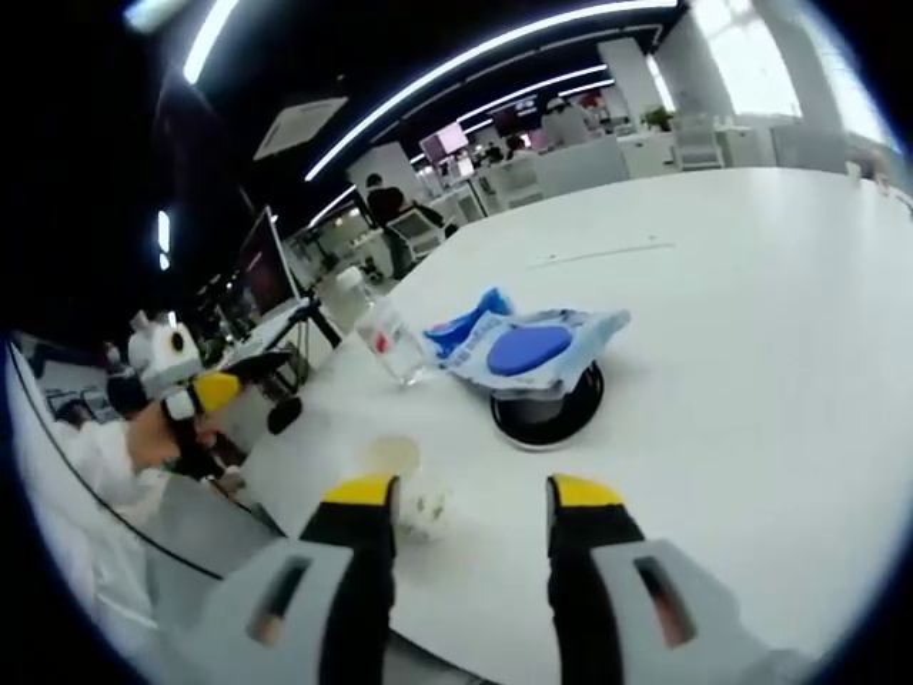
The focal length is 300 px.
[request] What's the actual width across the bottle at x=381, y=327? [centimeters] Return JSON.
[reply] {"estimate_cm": 5.6}
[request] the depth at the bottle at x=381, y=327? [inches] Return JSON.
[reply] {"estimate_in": 14.2}
